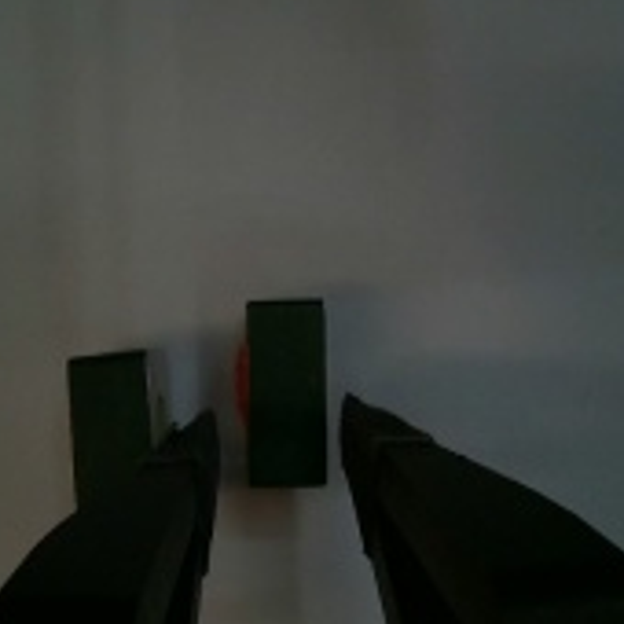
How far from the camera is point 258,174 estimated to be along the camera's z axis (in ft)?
0.626

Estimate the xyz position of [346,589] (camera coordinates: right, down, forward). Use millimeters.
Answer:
(12, 69, 188)

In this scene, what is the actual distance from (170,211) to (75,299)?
0.038m

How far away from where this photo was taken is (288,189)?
0.192 meters

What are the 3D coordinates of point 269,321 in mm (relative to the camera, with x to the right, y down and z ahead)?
(-12, 2, 157)

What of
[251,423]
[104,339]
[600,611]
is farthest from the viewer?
[104,339]

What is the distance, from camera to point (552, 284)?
199 mm

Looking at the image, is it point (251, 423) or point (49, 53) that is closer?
point (251, 423)

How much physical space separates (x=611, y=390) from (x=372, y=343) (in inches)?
3.18

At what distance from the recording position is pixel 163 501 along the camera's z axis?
9.4 centimetres

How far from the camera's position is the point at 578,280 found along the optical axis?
20.0cm

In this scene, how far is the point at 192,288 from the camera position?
0.613 ft

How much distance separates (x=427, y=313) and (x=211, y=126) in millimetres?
85

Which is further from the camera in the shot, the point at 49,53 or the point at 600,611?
the point at 49,53

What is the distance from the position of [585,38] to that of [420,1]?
0.183 feet

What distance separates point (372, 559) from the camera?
12.4 centimetres

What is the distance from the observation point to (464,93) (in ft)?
0.653

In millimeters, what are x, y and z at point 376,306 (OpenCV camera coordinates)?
(21, -1, 193)

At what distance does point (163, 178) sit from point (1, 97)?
57 millimetres

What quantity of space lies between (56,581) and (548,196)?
0.179 metres

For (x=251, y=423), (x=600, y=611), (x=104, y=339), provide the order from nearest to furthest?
(x=600, y=611) → (x=251, y=423) → (x=104, y=339)

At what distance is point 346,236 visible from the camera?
193 mm

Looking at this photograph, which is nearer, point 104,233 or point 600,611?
point 600,611
